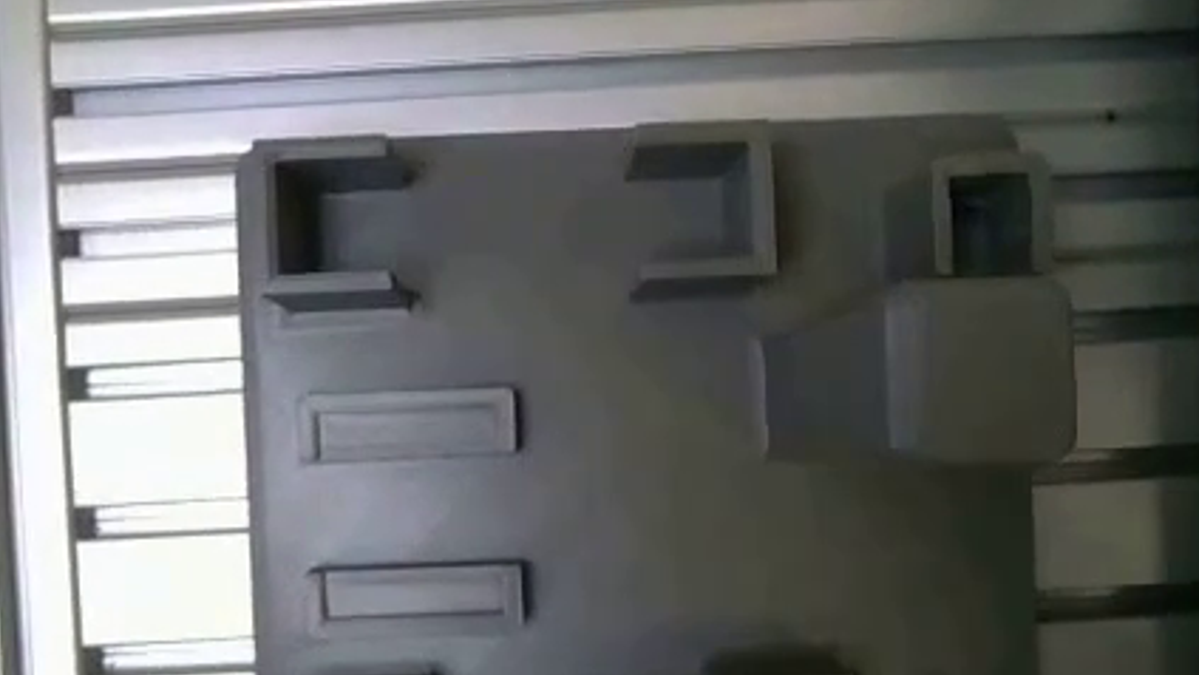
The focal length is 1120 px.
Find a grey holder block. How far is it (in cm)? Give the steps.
Position in the image: (449, 424)
Edge pixels: (300, 430), (518, 421)
Apparent size = √((518 − 300)² + (430 − 421)²) = 218 px
True size ≈ 5.8 cm
Distance = focal length × true size ÷ apparent size = 1120 × 5.8 ÷ 218 = 29.8 cm
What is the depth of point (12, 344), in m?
0.320
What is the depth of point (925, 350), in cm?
17.1
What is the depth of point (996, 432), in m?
0.171
